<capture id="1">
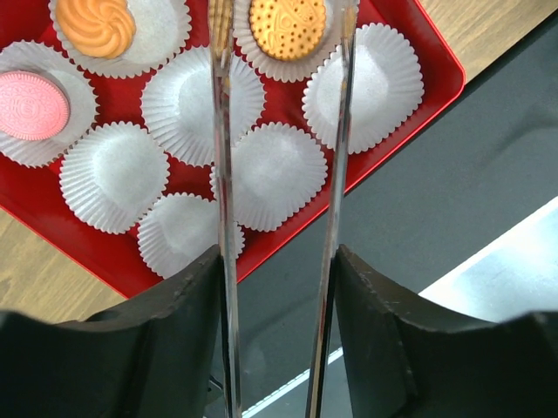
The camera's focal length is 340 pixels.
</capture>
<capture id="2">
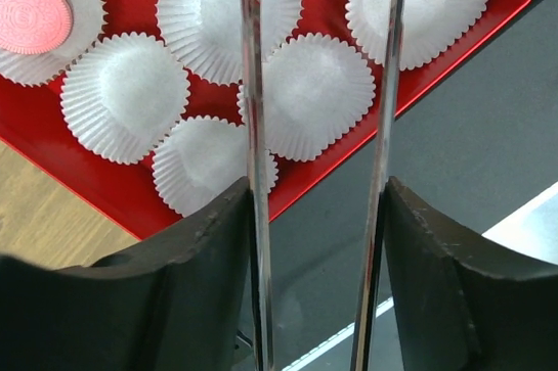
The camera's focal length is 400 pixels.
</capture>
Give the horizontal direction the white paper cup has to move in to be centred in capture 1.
right

